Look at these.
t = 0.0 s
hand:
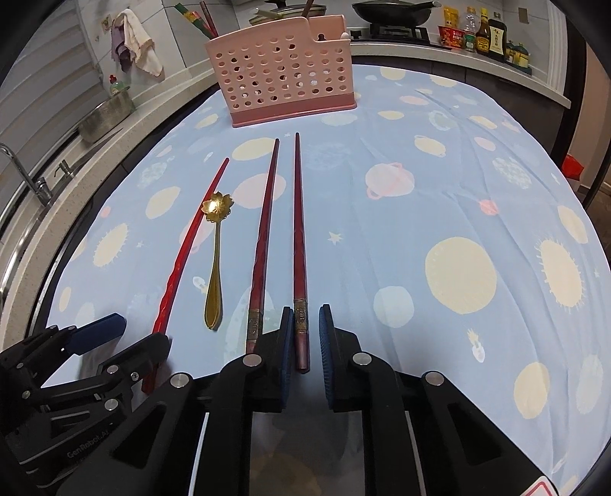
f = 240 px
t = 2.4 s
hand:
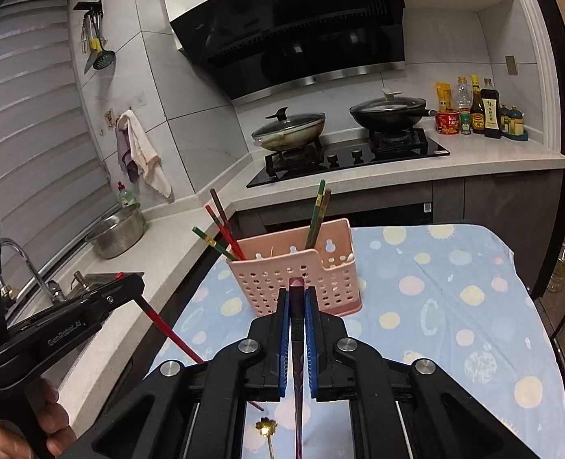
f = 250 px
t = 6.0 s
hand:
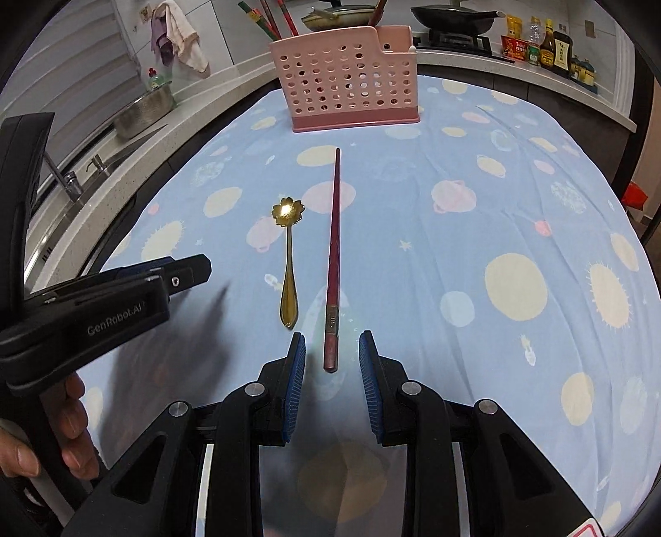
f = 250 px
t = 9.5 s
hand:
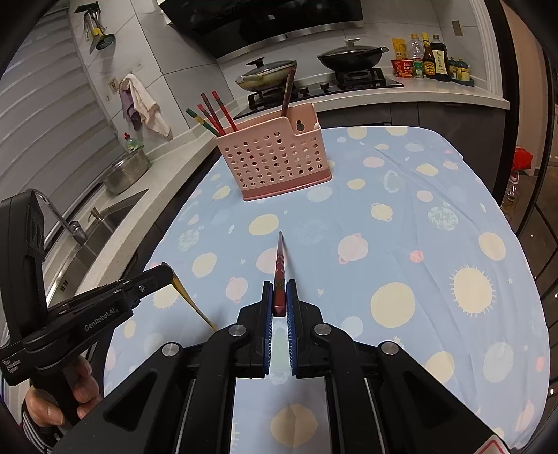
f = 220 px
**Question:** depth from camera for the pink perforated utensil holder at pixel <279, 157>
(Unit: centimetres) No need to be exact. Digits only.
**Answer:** 36

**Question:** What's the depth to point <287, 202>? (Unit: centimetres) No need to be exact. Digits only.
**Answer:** 39

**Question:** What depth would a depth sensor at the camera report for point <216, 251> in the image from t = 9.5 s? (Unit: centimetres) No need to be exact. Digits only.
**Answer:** 36

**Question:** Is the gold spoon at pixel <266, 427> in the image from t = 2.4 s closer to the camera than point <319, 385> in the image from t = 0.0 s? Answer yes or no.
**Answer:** No.

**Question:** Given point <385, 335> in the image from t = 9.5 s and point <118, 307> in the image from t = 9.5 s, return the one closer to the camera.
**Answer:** point <118, 307> in the image from t = 9.5 s

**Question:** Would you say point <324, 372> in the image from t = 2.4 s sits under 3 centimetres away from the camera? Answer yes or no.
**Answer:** No.

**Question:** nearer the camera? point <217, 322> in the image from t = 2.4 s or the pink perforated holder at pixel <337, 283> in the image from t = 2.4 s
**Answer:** pink perforated holder at pixel <337, 283> in the image from t = 2.4 s

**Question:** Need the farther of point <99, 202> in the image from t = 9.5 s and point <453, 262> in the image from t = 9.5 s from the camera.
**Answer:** point <99, 202> in the image from t = 9.5 s

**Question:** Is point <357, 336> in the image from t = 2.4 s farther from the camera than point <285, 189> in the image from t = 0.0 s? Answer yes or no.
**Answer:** Yes.

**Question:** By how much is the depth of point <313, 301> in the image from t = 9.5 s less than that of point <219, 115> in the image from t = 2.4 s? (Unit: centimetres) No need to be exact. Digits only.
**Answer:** 87

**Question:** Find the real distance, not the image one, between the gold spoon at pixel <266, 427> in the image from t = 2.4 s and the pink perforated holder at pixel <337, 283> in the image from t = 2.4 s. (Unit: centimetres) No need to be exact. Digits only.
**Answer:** 23

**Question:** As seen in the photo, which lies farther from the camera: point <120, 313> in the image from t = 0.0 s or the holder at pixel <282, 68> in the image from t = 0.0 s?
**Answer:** holder at pixel <282, 68> in the image from t = 0.0 s

